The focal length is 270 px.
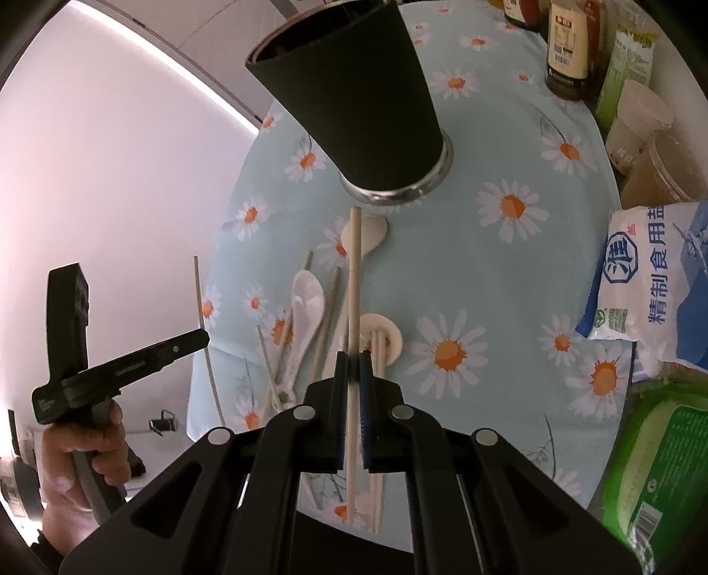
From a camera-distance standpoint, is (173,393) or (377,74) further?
(173,393)

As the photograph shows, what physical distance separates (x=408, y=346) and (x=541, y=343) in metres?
0.106

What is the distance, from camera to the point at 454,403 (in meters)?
0.183

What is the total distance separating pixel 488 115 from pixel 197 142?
1.583m

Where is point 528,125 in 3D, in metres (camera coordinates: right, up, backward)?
(0.179, 0.170, -0.192)

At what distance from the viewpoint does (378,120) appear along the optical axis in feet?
0.499

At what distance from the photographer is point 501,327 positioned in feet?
0.590

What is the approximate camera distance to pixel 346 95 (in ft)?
0.426

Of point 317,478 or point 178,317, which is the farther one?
point 178,317

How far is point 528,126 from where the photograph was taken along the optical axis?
19.2 cm

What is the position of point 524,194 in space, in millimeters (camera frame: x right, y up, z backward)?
(148, 84, -187)

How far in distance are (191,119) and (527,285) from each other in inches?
67.44

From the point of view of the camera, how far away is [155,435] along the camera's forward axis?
1.014m

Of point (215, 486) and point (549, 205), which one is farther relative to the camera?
point (549, 205)

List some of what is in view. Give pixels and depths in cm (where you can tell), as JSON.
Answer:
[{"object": "black cup", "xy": [355, 98], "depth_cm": 13.2}, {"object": "green packet", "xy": [664, 465]}, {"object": "white ceramic spoon", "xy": [306, 306], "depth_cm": 23.4}, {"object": "salt bag", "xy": [656, 284]}]

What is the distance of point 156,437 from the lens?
1.016 meters

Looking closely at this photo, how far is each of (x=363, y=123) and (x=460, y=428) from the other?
0.748 ft

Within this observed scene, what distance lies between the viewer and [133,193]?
95.4cm
